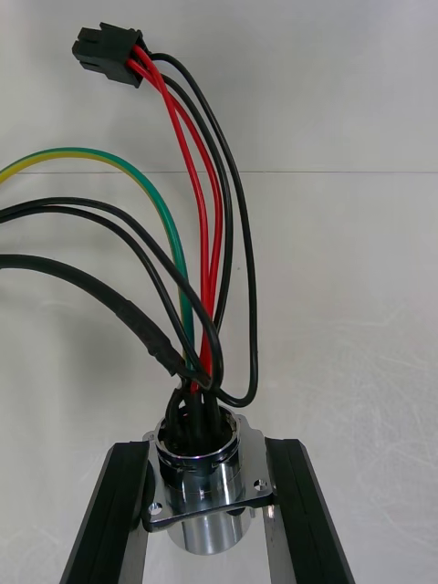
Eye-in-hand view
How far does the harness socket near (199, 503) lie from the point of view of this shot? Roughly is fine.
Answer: 88 millimeters
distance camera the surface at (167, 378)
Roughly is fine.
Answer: 142 millimeters
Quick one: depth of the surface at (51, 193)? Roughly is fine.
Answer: 138 millimeters
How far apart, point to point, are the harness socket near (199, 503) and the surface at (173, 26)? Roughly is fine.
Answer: 177 millimeters
